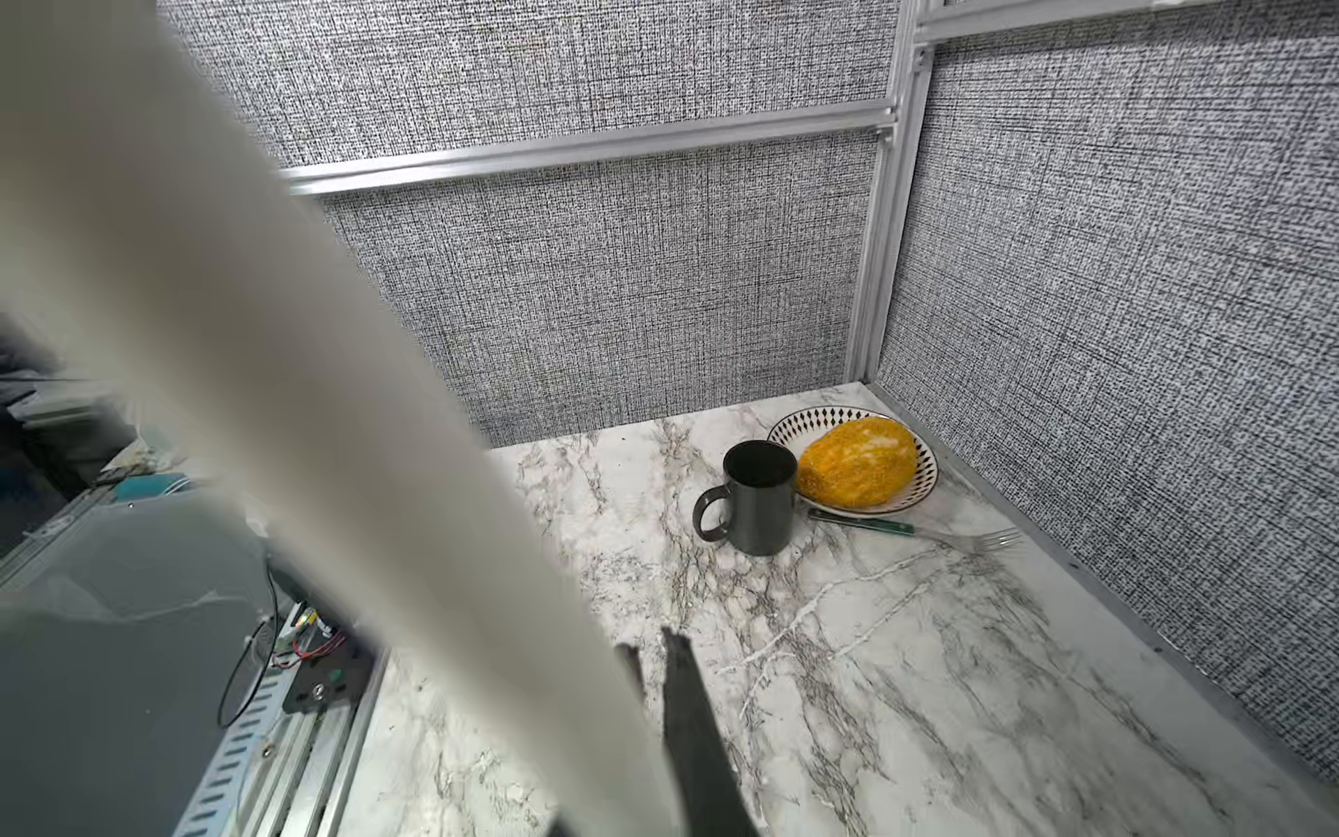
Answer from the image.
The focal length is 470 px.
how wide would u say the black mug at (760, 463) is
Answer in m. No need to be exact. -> 0.09 m.
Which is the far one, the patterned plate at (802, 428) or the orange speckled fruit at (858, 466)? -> The patterned plate.
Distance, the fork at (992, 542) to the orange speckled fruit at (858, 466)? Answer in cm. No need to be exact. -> 16 cm.
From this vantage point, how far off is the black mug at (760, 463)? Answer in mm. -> 549 mm.
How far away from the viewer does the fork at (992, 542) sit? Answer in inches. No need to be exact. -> 21 in.
